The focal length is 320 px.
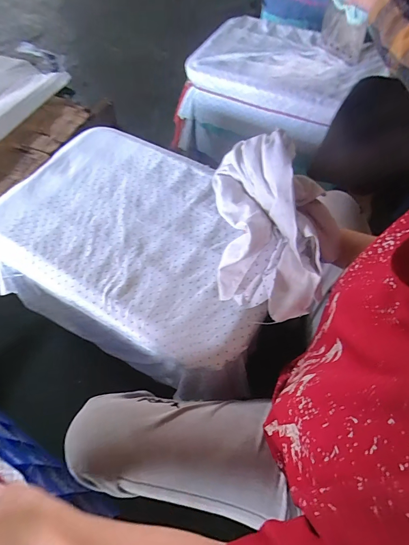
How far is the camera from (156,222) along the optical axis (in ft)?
2.263

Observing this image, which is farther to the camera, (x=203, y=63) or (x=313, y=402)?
(x=203, y=63)

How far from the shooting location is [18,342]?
2.647 ft

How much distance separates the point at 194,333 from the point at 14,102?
1.225 metres

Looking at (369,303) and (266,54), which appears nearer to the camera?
(369,303)

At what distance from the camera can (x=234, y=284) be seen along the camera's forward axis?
1.544ft

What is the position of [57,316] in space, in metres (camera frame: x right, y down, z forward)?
(-0.354, 0.106, 0.777)

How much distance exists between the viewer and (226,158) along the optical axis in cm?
43.7

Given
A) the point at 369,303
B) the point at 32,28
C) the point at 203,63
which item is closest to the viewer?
the point at 369,303

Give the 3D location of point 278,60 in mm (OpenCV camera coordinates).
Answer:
(230, -659, 1005)

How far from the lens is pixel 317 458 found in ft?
0.755

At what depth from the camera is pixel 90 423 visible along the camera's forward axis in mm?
435

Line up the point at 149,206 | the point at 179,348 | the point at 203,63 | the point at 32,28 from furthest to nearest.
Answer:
the point at 32,28 → the point at 203,63 → the point at 149,206 → the point at 179,348

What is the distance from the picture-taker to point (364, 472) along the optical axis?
19.4 cm

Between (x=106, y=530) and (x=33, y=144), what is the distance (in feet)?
4.072

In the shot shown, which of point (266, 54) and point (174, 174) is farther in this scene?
point (266, 54)

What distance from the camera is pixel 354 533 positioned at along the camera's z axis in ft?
0.504

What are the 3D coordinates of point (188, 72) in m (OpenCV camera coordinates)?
(-0.049, -0.616, 0.997)

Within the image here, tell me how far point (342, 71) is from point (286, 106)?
221 millimetres

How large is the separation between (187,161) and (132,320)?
412 millimetres

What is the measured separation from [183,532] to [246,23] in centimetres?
137.5

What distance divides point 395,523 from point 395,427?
5.6 cm

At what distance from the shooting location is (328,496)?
0.589ft
